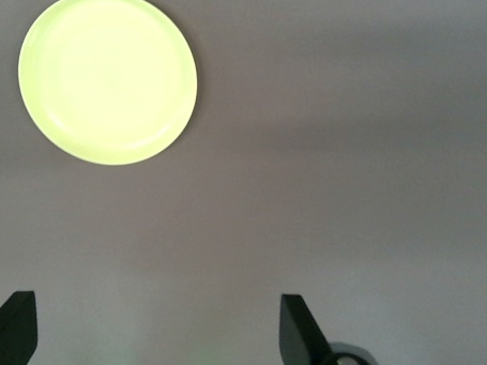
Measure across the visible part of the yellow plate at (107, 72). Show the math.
Real size ≈ 18.5 cm
Opposite edges: (19, 77), (196, 77)
Size in the image = 196 − 19 = 177 px
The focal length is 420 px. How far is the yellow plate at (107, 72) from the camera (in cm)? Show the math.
Distance = focal length × real size / size in the image = 420 × 18.5 / 177 = 43.9 cm
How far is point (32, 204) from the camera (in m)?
0.512
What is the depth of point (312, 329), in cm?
12.2
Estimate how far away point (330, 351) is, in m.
0.115
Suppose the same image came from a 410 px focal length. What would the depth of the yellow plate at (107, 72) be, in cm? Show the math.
Distance = focal length × real size / size in the image = 410 × 18.5 / 177 = 42.9 cm
